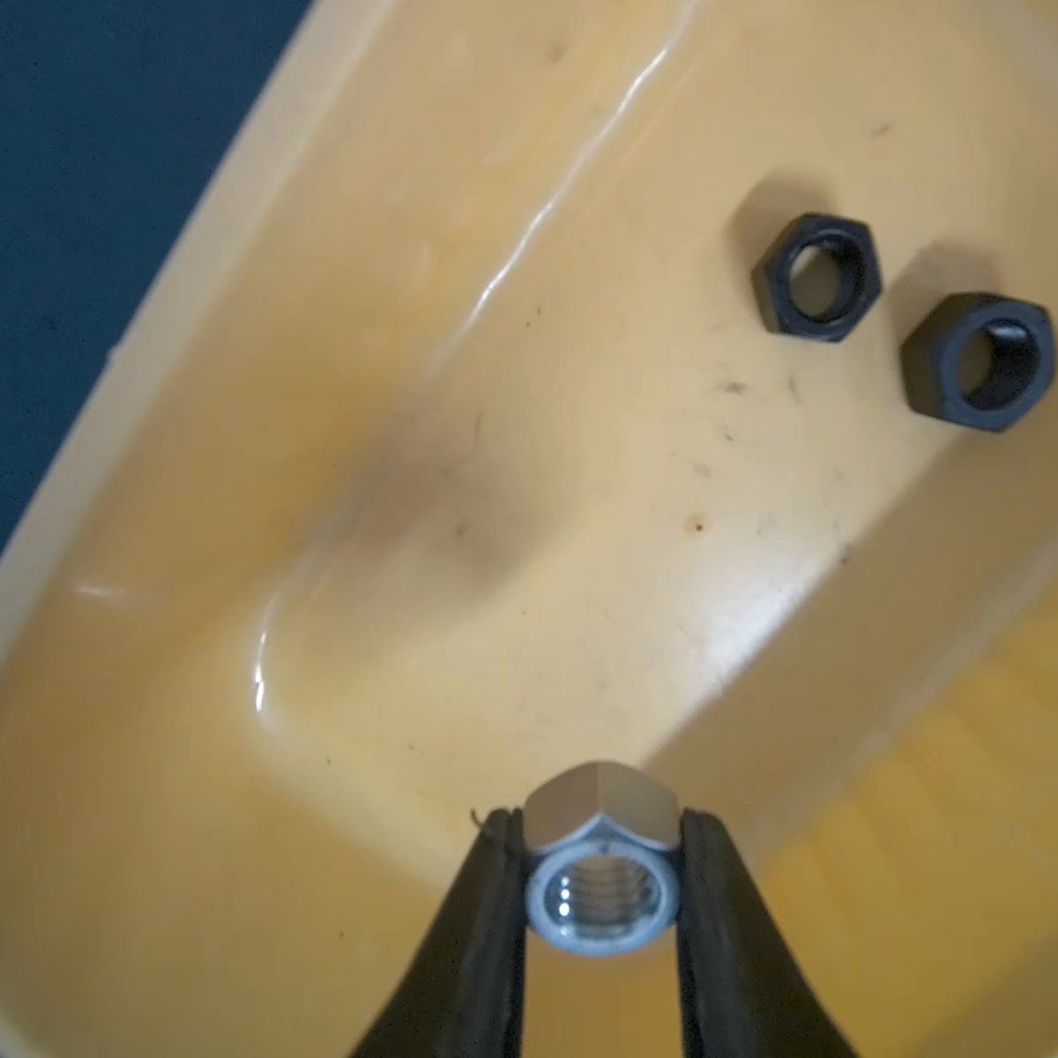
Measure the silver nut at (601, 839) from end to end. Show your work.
Real span ≈ 2.6 cm
Opposite edges: (601, 762), (601, 955)
Apparent span = 955 - 762 = 193 px
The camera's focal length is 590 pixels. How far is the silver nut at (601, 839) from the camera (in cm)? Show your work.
Distance = focal length * real span / apparent span = 590 * 2.6 / 193 = 7.9 cm
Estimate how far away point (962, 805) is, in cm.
12.9
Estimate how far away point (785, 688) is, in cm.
14.5
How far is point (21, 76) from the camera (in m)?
0.11
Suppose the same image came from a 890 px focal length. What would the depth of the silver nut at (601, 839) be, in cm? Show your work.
Distance = focal length * real span / apparent span = 890 * 2.6 / 193 = 12.0 cm
